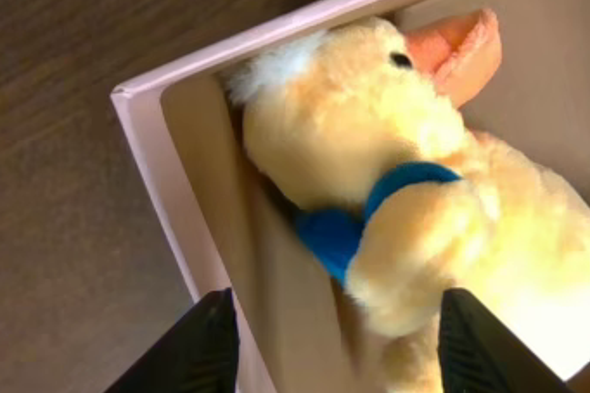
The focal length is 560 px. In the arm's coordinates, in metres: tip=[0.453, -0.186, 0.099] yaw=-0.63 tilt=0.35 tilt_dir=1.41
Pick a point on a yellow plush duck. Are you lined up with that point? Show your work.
Yellow plush duck: pixel (438, 213)
Going straight down, the gripper lands at: (353, 273)
Gap right in the picture ≈ 0.016 m
Gap up in the picture ≈ 0.013 m
Picture right, in the arm's axes = (cos(yaw), sin(yaw)) = (cos(-0.63), sin(-0.63)) = (0.808, -0.589)
Picture up, in the arm's axes = (-sin(yaw), cos(yaw)) = (0.589, 0.808)
Move = gap right × picture right + gap up × picture up = 0.016 × (0.808, -0.589) + 0.013 × (0.589, 0.808) = (0.021, 0.001) m
Target = tip + move = (0.453, -0.186) + (0.021, 0.001) = (0.474, -0.185) m
Length of the move = √(0.021² + 0.001²) = 0.021 m
Lined up (within 0.02 m)? 0.021 ≥ 0.02, so no
